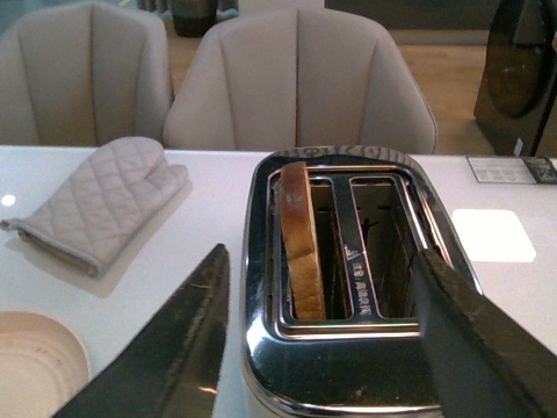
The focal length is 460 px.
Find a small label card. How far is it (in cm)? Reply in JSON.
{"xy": [513, 170], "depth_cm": 74.1}
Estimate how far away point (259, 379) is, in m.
0.25
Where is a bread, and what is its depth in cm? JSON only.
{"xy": [299, 243], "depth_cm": 29.6}
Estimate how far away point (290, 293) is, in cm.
29.6
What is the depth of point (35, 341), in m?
0.47
